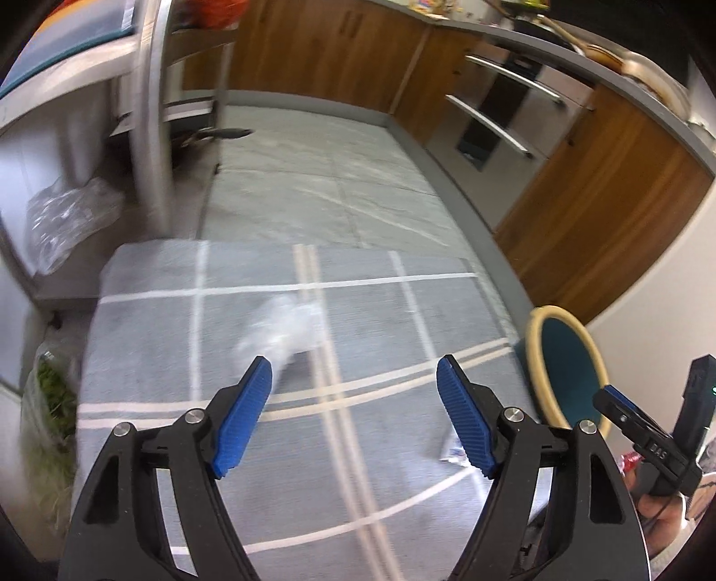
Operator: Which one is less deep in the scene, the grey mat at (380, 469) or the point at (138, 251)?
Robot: The grey mat at (380, 469)
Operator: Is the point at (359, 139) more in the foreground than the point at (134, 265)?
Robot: No
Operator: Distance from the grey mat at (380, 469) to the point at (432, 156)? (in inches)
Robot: About 47.3 inches
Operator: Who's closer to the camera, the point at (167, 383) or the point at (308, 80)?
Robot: The point at (167, 383)
